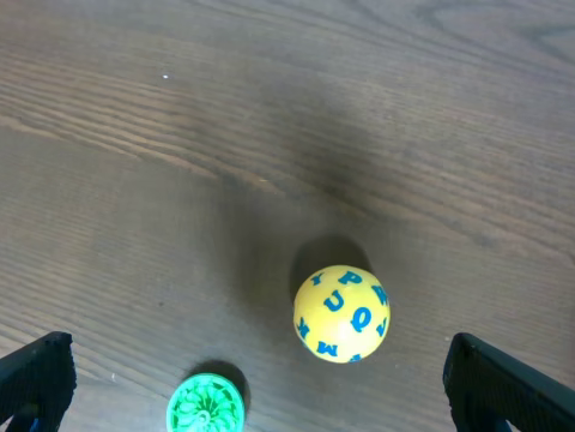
Query: Printing this photo line by line beginning at the top, would the yellow ball @ x=340, y=300 start printing later than the small green toy @ x=205, y=409?
Result: no
Query: To shift the view from the yellow ball @ x=340, y=300 toward the small green toy @ x=205, y=409, should the camera pan right or left?
Result: left
Query: If this shot were displayed mirrored, like a selfie preview, is the yellow ball @ x=340, y=300 on the left or right of the small green toy @ x=205, y=409?
Result: left
Query: Which of the yellow ball @ x=340, y=300 or the small green toy @ x=205, y=409 would a wiper moving downward from the image's top border reach sooner?
Result: the yellow ball
